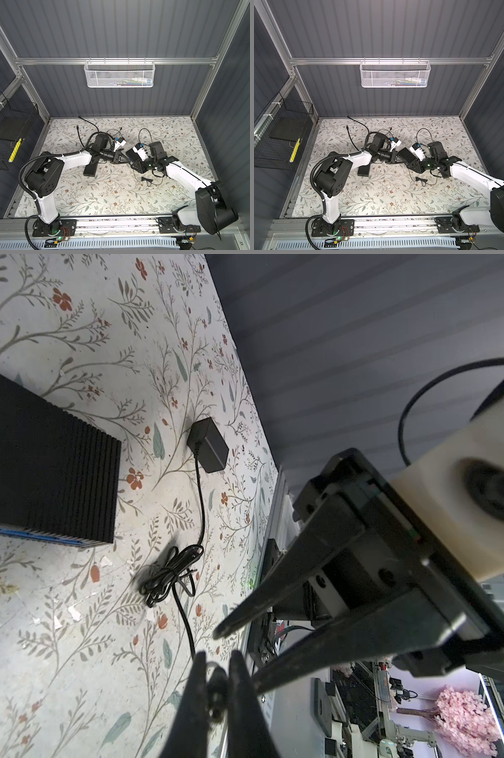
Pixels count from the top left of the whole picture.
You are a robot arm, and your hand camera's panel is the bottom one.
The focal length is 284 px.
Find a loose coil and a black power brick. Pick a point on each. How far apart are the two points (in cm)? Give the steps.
Loose coil: pixel (169, 576), depth: about 24.7 cm
Black power brick: pixel (207, 446), depth: about 31.6 cm
Offset in the image plane: about 12.4 cm
Depth offset = 31.6 - 24.7 = 6.9 cm
Total distance = sqrt(offset in the image plane^2 + depth offset^2) = sqrt(12.4^2 + 6.9^2) = 14.2 cm
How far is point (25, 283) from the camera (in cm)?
17.6
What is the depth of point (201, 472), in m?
0.34
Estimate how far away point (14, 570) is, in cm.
14.9
